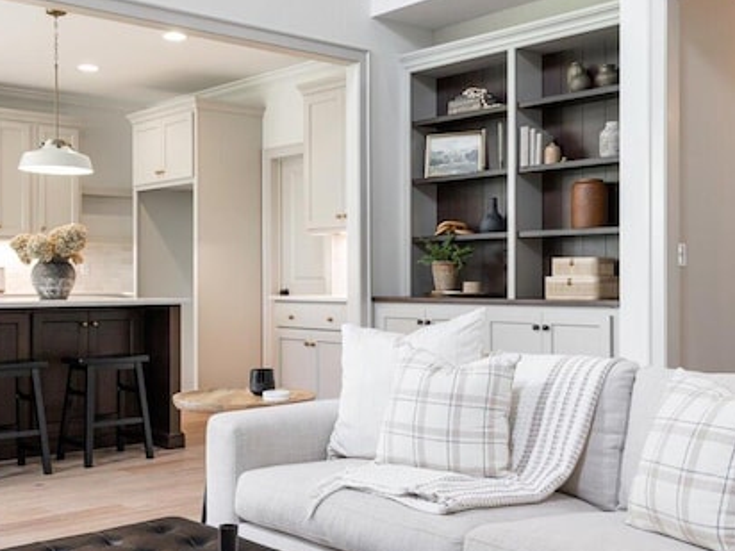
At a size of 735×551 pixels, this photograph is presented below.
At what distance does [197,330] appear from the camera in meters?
7.70

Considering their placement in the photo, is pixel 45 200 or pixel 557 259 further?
pixel 45 200

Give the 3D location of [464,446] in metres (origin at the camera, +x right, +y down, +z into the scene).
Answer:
(0.27, 0.48, 2.69)

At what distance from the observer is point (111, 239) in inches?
362

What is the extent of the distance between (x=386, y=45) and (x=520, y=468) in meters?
3.64

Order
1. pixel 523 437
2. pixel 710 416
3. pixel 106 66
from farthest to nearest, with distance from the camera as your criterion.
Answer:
1. pixel 106 66
2. pixel 523 437
3. pixel 710 416

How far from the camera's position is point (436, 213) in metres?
6.05

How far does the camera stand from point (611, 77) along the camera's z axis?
4.96 meters

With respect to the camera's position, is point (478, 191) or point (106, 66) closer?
point (478, 191)

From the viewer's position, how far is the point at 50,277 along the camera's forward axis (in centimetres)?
574

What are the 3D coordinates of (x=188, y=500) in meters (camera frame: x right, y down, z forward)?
(-0.87, 1.09, 4.54)

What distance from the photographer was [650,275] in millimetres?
4406

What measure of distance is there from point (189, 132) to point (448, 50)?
3.02 metres

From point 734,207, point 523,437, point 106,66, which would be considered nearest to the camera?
point 523,437

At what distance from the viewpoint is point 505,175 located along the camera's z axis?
5490 mm

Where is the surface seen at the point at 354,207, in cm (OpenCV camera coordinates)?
(-8, -41, 568)

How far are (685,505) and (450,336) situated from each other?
1.10 metres

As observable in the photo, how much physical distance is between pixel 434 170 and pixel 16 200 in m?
4.40

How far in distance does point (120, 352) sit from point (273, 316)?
1738 millimetres

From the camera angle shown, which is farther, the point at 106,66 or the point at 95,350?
the point at 106,66

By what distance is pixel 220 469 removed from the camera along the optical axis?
3021 millimetres

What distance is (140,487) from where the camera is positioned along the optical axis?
4.81 m

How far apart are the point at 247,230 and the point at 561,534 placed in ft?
20.3
